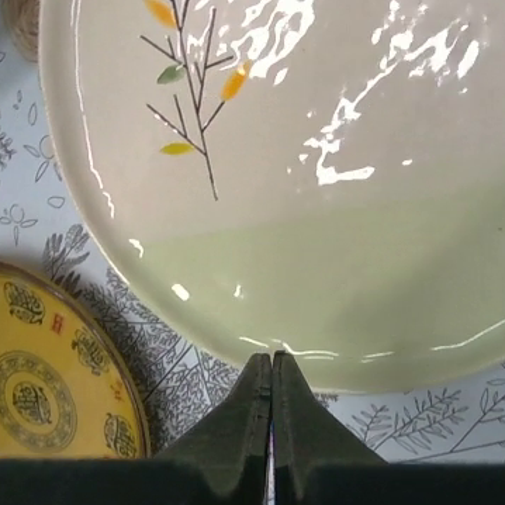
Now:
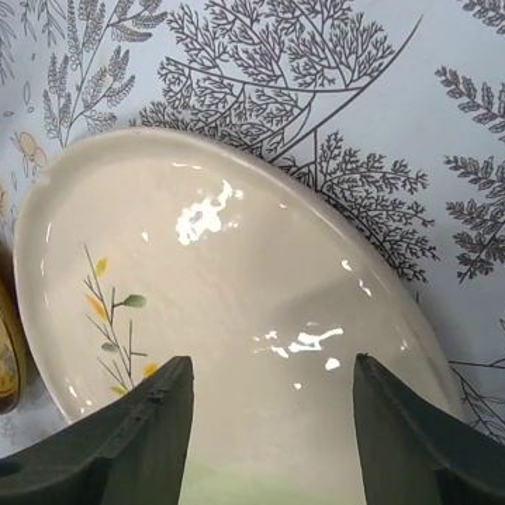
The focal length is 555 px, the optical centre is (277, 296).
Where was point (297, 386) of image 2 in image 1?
out of view
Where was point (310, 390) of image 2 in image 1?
out of view
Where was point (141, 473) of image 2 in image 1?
on the gripper
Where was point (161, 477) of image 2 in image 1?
on the gripper
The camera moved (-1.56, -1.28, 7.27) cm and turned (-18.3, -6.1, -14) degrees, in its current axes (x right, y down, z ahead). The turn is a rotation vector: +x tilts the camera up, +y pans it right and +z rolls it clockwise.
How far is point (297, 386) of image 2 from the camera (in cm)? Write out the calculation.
Match in image 1: out of view, so can't triangulate
Estimated depth ≈ 19.4 cm
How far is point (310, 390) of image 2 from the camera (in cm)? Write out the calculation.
Match in image 1: out of view, so can't triangulate
Estimated depth ≈ 19.2 cm
